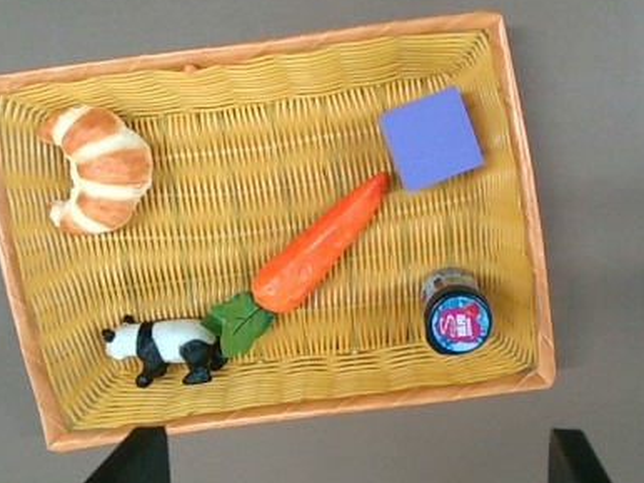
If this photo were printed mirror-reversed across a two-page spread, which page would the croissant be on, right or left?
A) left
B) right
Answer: B
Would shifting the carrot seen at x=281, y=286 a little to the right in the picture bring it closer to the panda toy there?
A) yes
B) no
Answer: B
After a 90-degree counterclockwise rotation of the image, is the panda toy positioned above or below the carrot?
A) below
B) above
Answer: A
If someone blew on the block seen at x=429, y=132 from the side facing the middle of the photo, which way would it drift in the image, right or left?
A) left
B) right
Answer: B
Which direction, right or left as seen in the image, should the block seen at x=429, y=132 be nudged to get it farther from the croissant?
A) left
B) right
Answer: B
